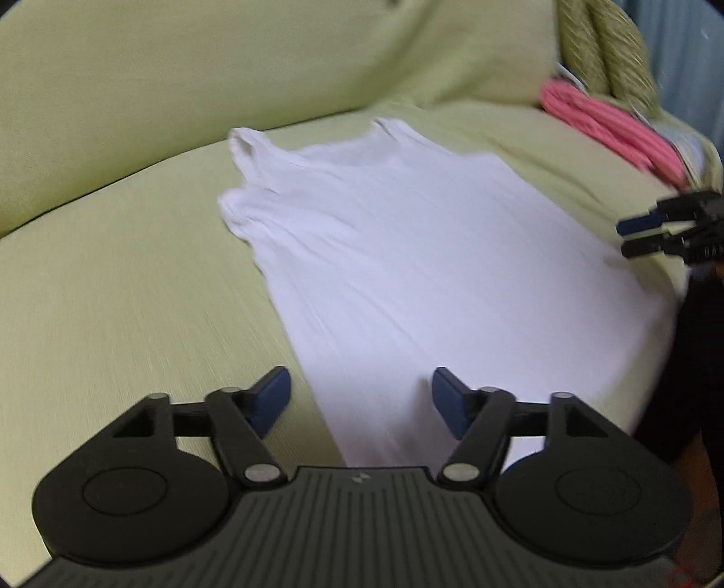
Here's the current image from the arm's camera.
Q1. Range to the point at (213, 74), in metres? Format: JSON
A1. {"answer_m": 0.339}

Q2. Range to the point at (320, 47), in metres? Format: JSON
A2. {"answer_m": 0.390}

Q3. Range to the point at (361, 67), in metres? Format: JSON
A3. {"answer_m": 0.449}

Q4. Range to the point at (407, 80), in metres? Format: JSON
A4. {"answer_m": 0.514}

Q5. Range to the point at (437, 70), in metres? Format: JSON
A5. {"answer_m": 0.532}

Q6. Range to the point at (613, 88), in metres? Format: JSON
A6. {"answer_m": 0.573}

